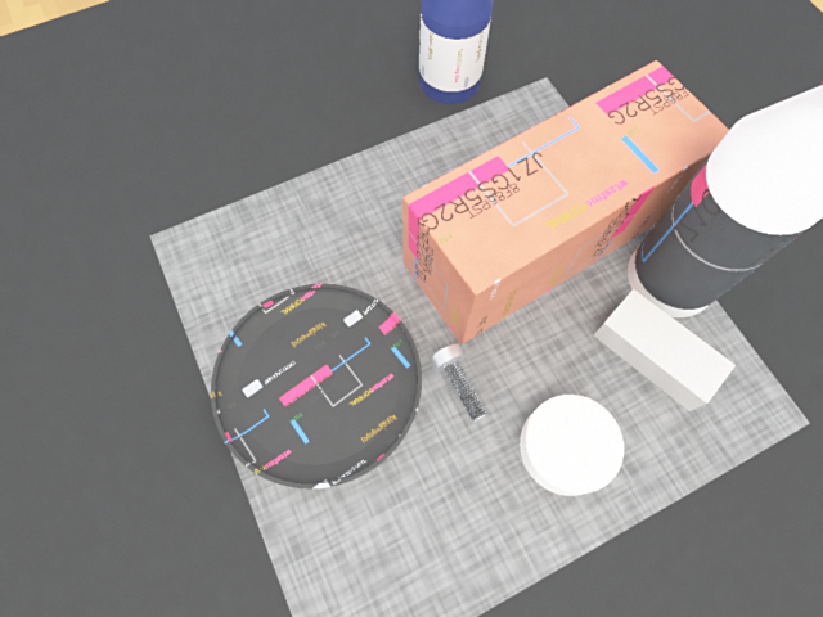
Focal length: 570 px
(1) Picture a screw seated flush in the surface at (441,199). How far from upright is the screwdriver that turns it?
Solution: 0°
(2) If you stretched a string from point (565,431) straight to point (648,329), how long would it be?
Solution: 0.092 m
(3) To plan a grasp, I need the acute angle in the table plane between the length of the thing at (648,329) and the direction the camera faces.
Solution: 48°
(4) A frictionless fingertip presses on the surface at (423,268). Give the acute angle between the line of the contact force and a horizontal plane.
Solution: 0°
